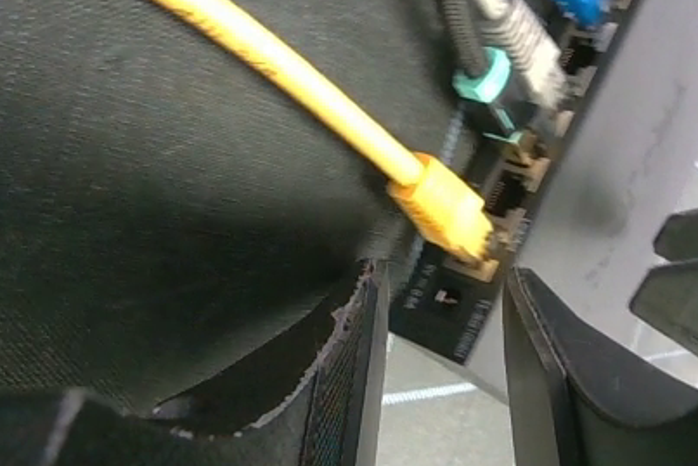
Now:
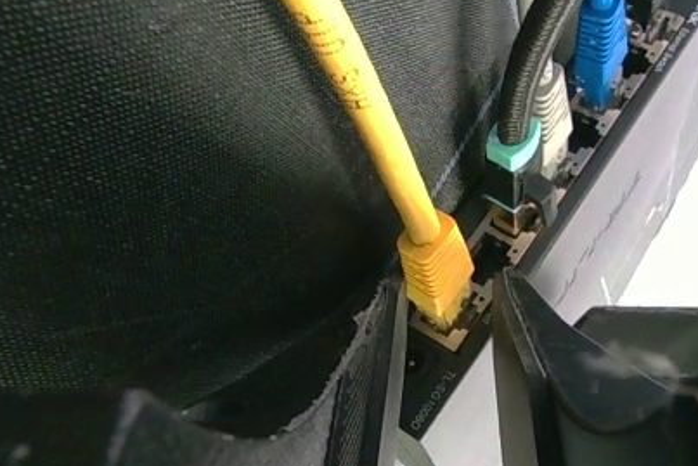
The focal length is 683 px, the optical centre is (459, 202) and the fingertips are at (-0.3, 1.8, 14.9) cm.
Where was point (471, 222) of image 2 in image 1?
[488, 163]
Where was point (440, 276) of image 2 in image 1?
[442, 213]
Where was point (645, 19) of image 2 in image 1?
out of view
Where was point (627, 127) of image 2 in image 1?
[625, 35]
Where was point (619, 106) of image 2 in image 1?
[613, 19]
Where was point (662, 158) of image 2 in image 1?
out of view
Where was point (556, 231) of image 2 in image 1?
[566, 151]
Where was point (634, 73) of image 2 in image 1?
out of view
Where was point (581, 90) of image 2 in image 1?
[571, 15]
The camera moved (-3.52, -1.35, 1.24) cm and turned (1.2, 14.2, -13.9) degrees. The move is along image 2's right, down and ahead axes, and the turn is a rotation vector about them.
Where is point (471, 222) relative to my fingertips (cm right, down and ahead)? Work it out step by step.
Same point in image 1: (488, 163)
Lens distortion: small
Corrected for the turn = (488, 163) rotated by (-1.2, -14.2, 13.9) degrees = (325, 164)
Disparity in x = 325 - 471 = -146 px
Pixels from centre = 325 - 459 = -134 px
Depth = (focal length × move right - pixels from centre × move ahead) / disparity = (683 × (-3.52) - (-134) × 1.24) / (-146) = (-2404.16 - (-166.16)) / (-146) = -2238 / (-146) = 15.3 cm
Right of the camera = (x - centre x) × depth / focal length = (471 - 459) × 15.3 / 683 = 0.3 cm
Down from the camera = (y - centre y) × depth / focal length = (222 - 202) × 15.3 / 683 = 0.4 cm
Offset = (right, down, depth) - fingertips = (0.3, 0.4, 15.3) - (-0.3, 1.8, 14.9) = (0.6, -1.4, 0.4) cm
Would the fingertips close on that exact spot? maybe
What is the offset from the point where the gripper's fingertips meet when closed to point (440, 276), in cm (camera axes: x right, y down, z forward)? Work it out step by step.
Same point in image 1: (442, 213)
Lens distortion: small
Corrected for the turn = (442, 213) rotated by (-1.2, -14.2, 13.9) degrees = (266, 202)
Disparity in x = 266 - 440 = -174 px
Pixels from centre = 266 - 459 = -193 px
Depth = (focal length × move right - pixels from centre × move ahead) / disparity = (683 × (-3.52) - (-193) × 1.24) / (-174) = (-2404.16 - (-239.32)) / (-174) = -2164.84 / (-174) = 12.4 cm
Right of the camera = (x - centre x) × depth / focal length = (440 - 459) × 12.4 / 683 = -0.3 cm
Down from the camera = (y - centre y) × depth / focal length = (276 - 202) × 12.4 / 683 = 1.3 cm
Offset = (right, down, depth) - fingertips = (-0.3, 1.3, 12.4) - (-0.3, 1.8, 14.9) = (0.0, -0.5, -2.5) cm
Would the fingertips close on that exact spot? no
